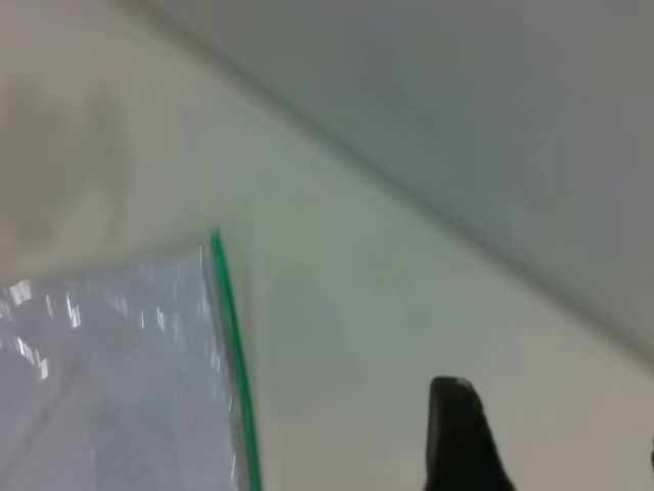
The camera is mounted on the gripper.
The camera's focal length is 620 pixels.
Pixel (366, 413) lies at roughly 0.514 meters from the camera.
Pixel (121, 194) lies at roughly 0.569 meters from the camera.
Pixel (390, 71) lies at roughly 0.471 meters from the camera.
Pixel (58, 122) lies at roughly 0.591 meters from the camera.
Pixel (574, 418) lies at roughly 0.529 meters from the camera.
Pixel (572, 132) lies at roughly 0.407 meters from the camera.
